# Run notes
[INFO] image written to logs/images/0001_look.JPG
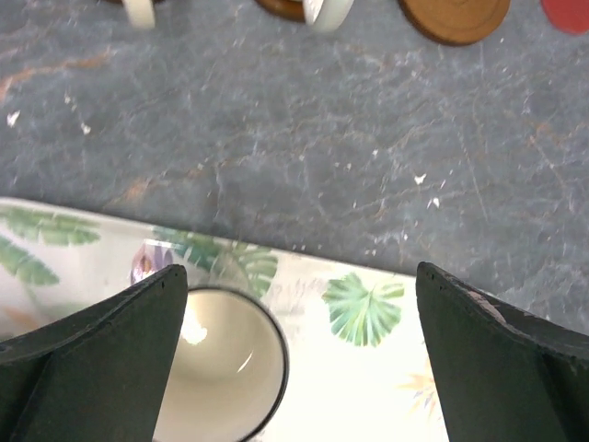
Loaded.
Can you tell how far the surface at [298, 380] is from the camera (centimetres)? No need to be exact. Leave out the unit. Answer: 31
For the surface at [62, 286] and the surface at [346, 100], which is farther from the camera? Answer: surface at [346, 100]
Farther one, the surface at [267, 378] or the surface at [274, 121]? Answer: surface at [274, 121]
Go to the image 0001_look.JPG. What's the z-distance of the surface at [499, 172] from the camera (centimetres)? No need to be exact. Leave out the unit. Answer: 36
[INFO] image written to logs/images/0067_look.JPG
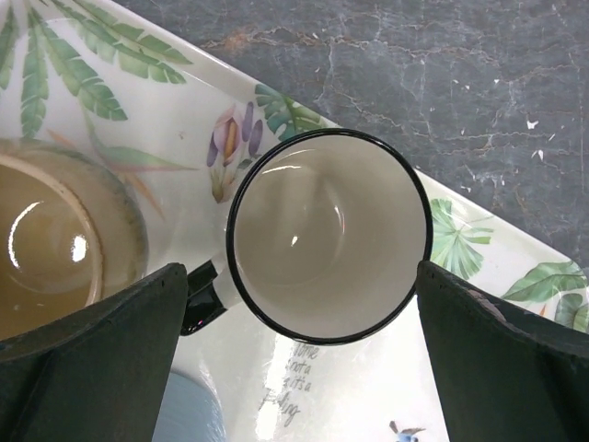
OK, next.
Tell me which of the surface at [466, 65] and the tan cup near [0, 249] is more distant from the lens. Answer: surface at [466, 65]
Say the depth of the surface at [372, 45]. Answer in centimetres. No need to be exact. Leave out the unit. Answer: 27
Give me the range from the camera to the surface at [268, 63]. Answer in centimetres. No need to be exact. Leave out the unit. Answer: 25
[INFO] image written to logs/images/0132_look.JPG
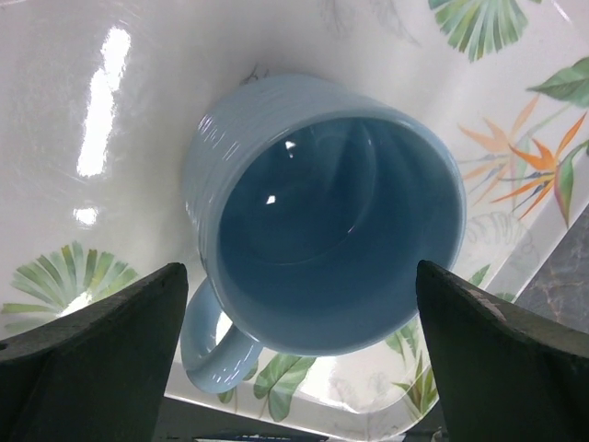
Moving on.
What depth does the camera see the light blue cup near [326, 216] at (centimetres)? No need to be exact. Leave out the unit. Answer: 21
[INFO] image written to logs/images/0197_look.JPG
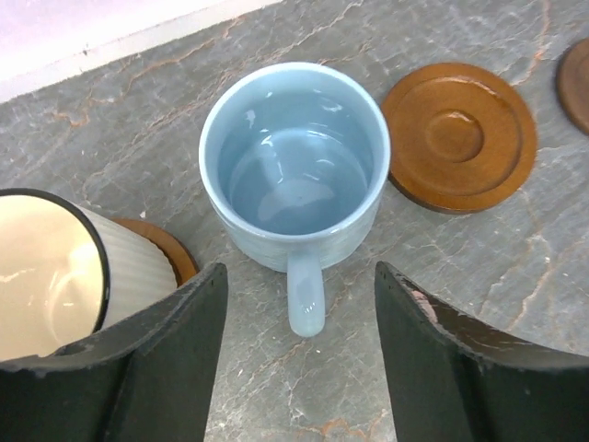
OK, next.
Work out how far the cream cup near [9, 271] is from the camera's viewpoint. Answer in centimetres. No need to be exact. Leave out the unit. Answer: 20
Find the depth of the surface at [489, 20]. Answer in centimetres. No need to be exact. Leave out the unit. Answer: 30
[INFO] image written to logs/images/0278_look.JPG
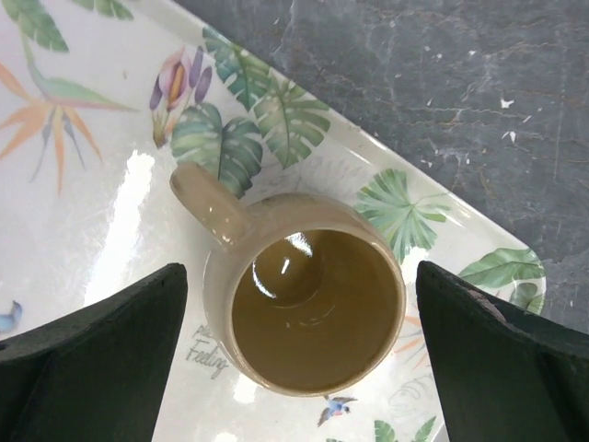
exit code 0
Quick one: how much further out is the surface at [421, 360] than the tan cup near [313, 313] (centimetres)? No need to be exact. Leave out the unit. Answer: 7
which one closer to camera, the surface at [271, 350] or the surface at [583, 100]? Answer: surface at [271, 350]
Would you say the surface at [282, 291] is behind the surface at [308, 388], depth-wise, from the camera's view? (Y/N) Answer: Y
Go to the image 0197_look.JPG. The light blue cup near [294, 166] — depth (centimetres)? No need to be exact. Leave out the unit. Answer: 26
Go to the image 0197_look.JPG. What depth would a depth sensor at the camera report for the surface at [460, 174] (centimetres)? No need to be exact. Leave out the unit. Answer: 26
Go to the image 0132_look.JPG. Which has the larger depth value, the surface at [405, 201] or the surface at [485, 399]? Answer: surface at [405, 201]
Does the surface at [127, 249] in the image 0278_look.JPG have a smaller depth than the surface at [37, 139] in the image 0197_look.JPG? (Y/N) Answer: Y
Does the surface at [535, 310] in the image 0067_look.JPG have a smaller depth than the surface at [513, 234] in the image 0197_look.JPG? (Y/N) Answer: N
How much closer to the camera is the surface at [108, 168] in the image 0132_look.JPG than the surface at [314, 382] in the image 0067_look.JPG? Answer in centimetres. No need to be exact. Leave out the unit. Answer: 8
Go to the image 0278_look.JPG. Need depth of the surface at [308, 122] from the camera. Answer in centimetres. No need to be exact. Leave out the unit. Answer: 26
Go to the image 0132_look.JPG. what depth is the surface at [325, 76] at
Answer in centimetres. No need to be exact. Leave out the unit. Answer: 19
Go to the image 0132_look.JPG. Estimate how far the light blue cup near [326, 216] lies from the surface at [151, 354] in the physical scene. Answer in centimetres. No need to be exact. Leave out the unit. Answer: 12
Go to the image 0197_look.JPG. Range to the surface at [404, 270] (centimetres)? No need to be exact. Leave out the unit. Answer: 26
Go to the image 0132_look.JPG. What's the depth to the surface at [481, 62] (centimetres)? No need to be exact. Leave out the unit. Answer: 21
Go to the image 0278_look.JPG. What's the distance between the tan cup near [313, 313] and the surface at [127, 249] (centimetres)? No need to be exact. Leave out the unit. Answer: 12
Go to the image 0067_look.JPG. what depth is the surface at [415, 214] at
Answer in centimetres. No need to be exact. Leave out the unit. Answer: 18
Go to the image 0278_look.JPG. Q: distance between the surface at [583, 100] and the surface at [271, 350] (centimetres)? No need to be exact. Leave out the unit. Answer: 31
